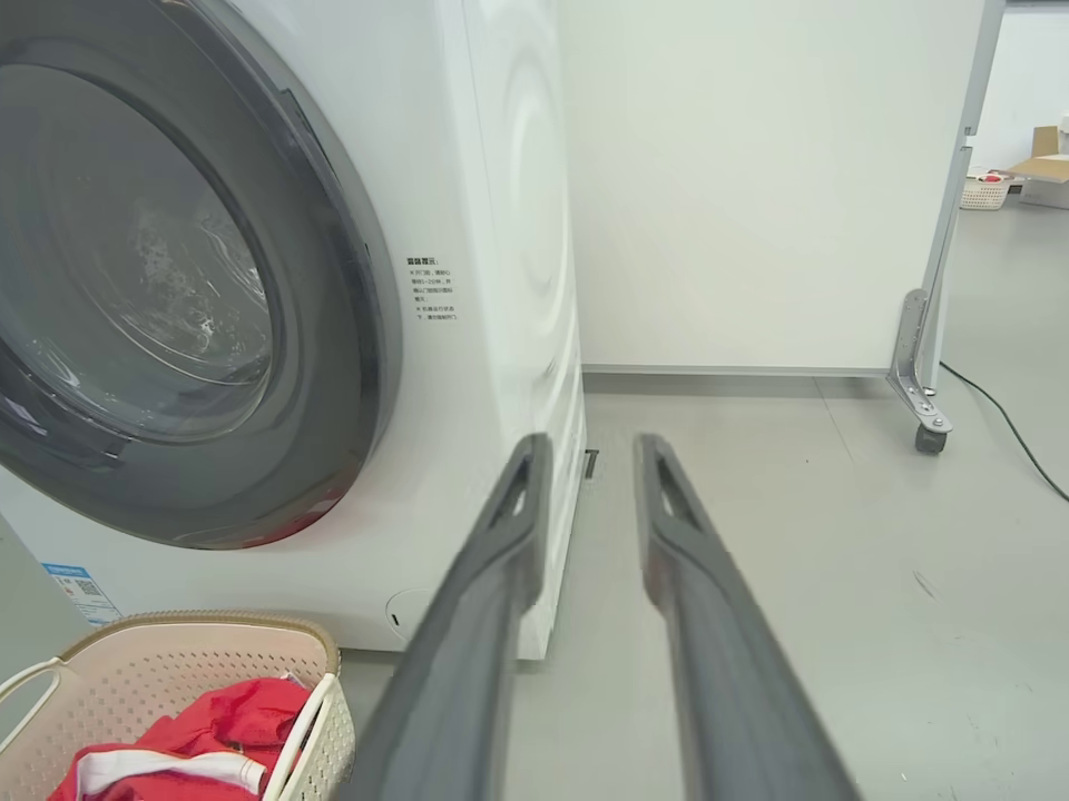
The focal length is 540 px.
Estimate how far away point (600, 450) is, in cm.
104.2
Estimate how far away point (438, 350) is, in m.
0.42
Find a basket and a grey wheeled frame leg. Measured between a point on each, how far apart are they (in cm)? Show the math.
Basket: at (153, 660), depth: about 56.9 cm
Grey wheeled frame leg: at (930, 441), depth: about 93.5 cm
Gap across the image: about 110.4 cm
Depth gap = 93.5 - 56.9 = 36.6 cm
Total distance = sqrt(gap across the image^2 + depth gap^2) = sqrt(110.4^2 + 36.6^2) = 116.3 cm
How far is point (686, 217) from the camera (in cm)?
94.5
